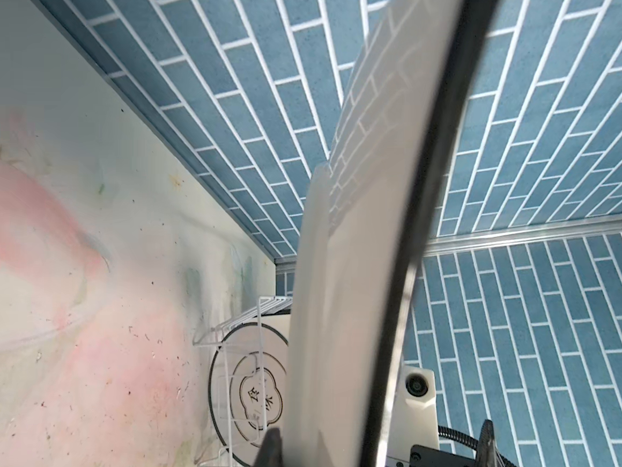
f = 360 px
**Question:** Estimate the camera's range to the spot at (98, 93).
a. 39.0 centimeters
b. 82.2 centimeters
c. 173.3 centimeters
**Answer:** a

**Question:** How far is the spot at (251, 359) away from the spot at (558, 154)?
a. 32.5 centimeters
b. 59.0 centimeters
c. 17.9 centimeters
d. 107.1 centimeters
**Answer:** b

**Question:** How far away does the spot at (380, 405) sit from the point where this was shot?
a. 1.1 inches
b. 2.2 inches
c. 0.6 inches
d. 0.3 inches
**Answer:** b

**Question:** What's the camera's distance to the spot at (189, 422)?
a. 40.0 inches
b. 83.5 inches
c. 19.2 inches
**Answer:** c

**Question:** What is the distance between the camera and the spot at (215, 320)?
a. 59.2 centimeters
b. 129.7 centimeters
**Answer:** a

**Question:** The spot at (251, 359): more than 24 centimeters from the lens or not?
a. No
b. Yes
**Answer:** b

